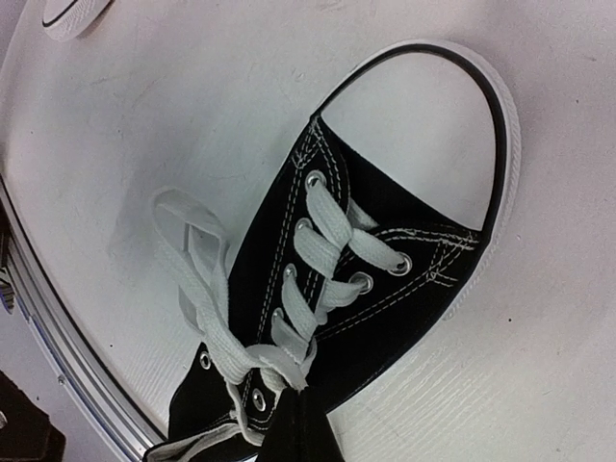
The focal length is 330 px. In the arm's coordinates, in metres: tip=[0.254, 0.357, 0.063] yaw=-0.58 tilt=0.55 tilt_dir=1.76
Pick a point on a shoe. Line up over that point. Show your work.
Shoe: at (379, 220)
Where the gripper would land: (342, 350)
Gap right in the picture ≈ 0.015 m
Gap up in the picture ≈ 0.053 m
Picture right, in the arm's axes = (cos(yaw), sin(yaw)) = (cos(-0.58), sin(-0.58)) = (0.836, -0.548)
Picture up, in the arm's axes = (-sin(yaw), cos(yaw)) = (0.548, 0.836)
Move = gap right × picture right + gap up × picture up = 0.015 × (0.836, -0.548) + 0.053 × (0.548, 0.836) = (0.042, 0.036) m
Goal = tip + move = (0.254, 0.357) + (0.042, 0.036) = (0.296, 0.393) m
Distance to move = √(0.042² + 0.036²) = 0.055 m
Already lined up (within 0.02 m)? 0.055 ≥ 0.02, so no
